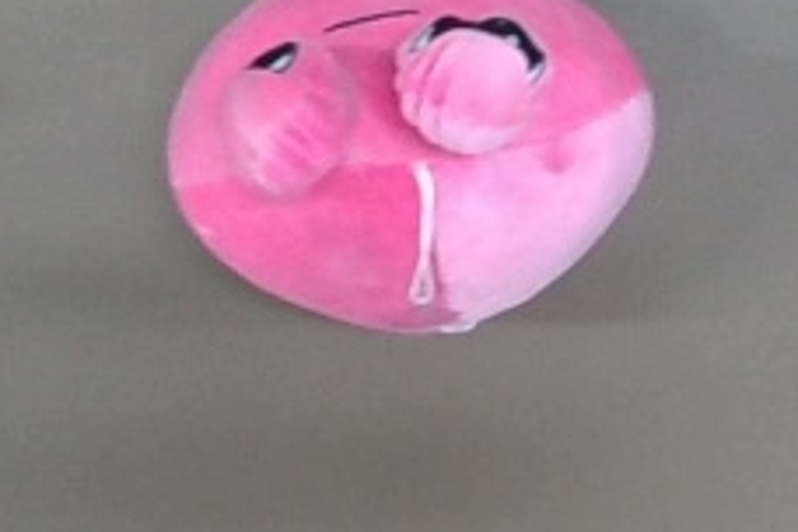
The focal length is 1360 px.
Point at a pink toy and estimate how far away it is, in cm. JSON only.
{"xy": [407, 134], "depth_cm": 46.9}
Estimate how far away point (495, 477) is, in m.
0.648
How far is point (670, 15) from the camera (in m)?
0.607
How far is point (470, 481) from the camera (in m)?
0.649
